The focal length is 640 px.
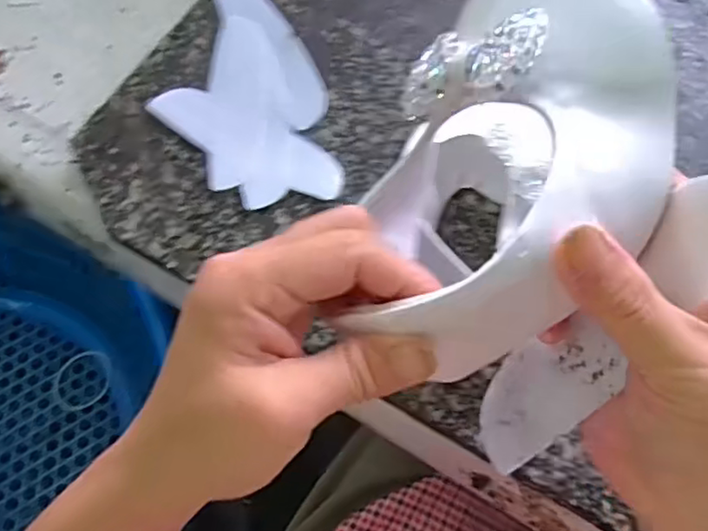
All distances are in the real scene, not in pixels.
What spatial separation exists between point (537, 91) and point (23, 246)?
0.610 m

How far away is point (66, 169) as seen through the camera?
430mm

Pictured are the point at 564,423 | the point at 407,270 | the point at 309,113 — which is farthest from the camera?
the point at 309,113

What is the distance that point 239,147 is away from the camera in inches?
15.74

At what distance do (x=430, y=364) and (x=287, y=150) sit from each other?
23.7 centimetres

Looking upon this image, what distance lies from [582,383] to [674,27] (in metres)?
0.308

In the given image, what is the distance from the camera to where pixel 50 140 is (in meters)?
0.440

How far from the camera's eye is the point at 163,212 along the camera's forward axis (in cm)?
38.9

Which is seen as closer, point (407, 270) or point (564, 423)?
point (407, 270)

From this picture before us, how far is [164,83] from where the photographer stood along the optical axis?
0.427m

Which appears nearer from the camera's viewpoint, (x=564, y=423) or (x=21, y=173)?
(x=564, y=423)

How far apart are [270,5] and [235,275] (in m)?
0.319

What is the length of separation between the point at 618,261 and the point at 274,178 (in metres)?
0.251

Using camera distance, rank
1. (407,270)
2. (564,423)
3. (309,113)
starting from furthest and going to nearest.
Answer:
(309,113) → (564,423) → (407,270)

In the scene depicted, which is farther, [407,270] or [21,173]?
[21,173]

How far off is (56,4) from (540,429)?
0.460 m

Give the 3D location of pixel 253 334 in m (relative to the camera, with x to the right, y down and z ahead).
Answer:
(-0.028, 0.020, 0.186)

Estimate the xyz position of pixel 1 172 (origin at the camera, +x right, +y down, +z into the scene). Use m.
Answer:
(-0.234, -0.063, 0.441)

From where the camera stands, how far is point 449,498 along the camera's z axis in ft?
1.308

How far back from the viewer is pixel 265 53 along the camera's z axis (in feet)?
1.404

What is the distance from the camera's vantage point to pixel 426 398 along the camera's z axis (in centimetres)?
33.0

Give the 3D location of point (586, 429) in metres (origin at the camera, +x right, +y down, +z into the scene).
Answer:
(0.079, 0.056, 0.217)

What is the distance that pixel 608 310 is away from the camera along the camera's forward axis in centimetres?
17.3
